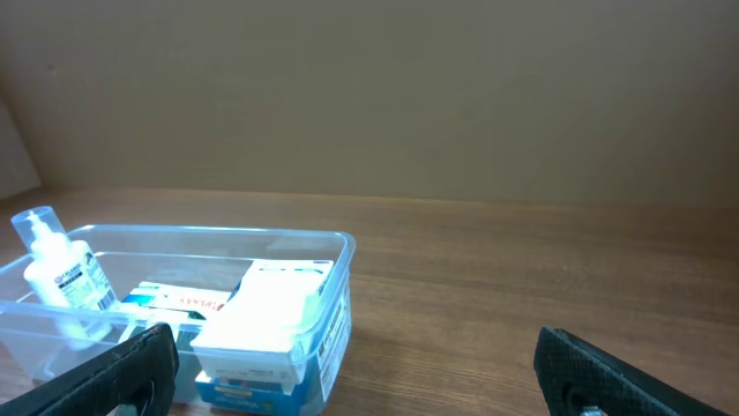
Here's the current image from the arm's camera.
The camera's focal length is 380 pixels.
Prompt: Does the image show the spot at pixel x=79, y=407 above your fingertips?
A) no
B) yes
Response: A

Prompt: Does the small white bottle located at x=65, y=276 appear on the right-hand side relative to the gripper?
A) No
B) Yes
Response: A

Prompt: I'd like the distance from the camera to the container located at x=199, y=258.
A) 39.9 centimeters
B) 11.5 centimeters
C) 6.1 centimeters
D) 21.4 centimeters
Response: A

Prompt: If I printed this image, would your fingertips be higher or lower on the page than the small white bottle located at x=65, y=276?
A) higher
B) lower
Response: B

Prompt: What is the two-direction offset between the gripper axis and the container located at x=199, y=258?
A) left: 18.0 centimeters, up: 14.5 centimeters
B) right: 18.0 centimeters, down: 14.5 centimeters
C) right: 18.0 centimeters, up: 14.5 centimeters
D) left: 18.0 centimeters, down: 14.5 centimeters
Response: D

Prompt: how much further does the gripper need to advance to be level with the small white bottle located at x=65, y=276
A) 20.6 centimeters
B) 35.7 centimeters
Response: A

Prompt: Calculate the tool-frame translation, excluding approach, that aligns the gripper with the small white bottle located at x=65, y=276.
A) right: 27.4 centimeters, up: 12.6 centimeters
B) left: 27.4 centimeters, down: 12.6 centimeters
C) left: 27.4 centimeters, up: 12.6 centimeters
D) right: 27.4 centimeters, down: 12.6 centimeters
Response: B

